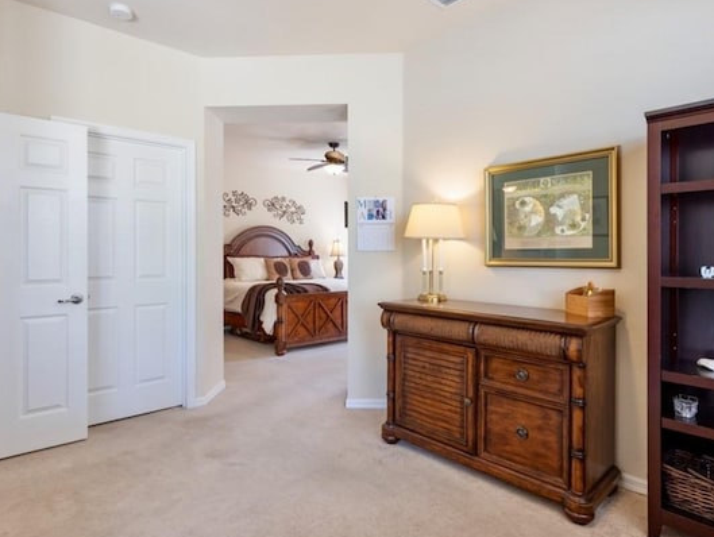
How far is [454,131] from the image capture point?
120 inches

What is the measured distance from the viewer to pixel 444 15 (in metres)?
2.82

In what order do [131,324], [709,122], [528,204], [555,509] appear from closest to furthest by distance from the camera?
[709,122] → [555,509] → [528,204] → [131,324]

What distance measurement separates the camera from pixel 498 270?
281 centimetres

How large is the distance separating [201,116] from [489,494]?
325 cm

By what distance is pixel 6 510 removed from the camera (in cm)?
203

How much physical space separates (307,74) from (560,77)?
1.88 m

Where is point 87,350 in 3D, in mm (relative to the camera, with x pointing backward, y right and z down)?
(-2891, -1774, 534)

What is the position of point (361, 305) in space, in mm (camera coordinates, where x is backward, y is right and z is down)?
(-3422, 31, 286)

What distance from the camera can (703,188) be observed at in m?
1.71

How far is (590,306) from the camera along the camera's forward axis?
7.00 ft

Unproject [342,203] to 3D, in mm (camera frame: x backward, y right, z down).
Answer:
(-8777, -299, -1321)

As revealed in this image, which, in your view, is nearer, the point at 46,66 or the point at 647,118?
the point at 647,118

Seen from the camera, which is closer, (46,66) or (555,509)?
(555,509)

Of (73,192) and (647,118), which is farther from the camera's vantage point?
(73,192)

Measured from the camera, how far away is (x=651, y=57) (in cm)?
213

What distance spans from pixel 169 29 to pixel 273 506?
10.00 ft

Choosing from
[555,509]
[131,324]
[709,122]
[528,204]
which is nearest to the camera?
[709,122]

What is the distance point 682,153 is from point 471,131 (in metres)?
1.26

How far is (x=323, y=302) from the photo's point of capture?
556cm

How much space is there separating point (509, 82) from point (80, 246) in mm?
2898

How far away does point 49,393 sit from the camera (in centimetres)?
271

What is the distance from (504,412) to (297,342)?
3.43m
